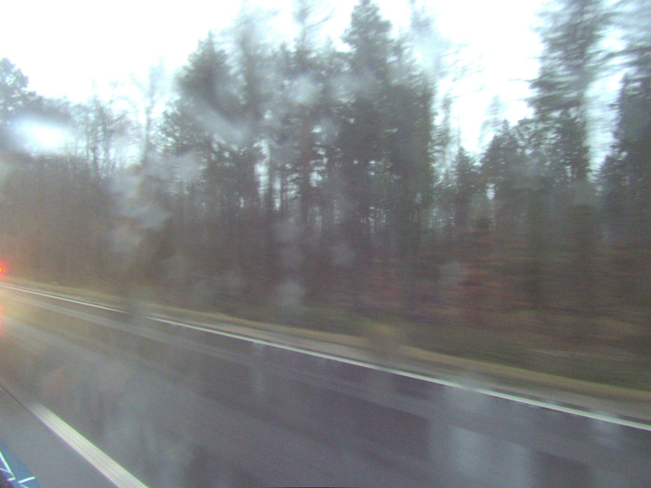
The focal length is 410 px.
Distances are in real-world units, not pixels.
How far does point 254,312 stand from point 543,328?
1227cm

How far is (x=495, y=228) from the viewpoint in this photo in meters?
16.4

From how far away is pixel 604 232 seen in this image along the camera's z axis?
14.1m

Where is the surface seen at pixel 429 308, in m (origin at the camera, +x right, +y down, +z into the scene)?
(6.45, 3.93, 25.45)

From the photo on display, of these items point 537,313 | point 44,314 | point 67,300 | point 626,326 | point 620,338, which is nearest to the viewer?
point 44,314

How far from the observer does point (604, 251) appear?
13982mm

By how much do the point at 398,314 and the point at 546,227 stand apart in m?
8.55

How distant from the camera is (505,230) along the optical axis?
57.8 ft

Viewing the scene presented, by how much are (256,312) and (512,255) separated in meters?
11.1

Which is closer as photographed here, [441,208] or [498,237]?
[441,208]

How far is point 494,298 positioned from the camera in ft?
52.7

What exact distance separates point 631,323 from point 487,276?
826 cm

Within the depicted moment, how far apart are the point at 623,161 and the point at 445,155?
41.5 feet

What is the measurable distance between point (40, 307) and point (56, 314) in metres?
0.85

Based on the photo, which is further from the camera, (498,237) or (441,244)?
(498,237)

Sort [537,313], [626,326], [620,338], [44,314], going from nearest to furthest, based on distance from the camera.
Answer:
[44,314]
[620,338]
[626,326]
[537,313]

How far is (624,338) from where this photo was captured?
50.0ft

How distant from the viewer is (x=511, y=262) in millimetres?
17342

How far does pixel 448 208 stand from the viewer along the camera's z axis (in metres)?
15.3

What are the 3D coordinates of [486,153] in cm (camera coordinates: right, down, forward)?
(647, -356, 1653)

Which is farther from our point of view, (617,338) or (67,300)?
(617,338)

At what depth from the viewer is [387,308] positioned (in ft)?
64.5

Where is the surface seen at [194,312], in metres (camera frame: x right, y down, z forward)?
(-5.37, 2.75, 16.55)
